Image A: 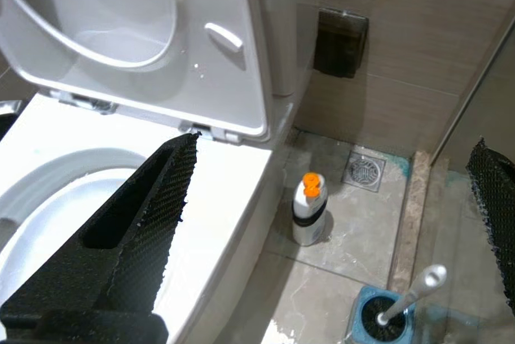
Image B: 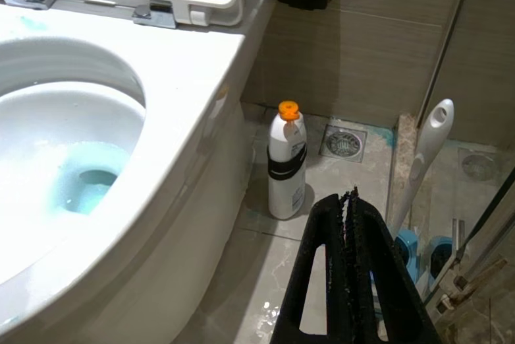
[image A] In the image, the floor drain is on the right.
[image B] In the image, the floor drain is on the right.
